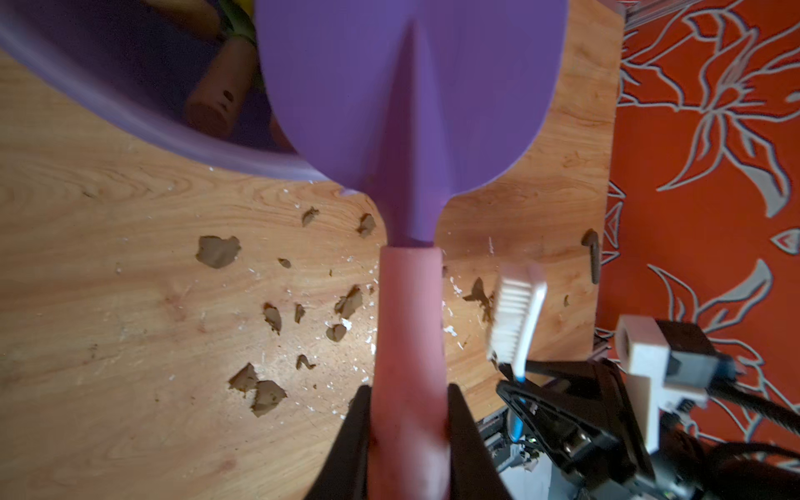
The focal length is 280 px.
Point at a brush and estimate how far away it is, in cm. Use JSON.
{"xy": [521, 288], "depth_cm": 20.0}
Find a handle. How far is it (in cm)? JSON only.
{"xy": [409, 443], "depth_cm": 6.3}
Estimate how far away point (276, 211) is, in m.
0.283
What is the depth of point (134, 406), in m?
0.243
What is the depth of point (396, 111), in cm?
7.4
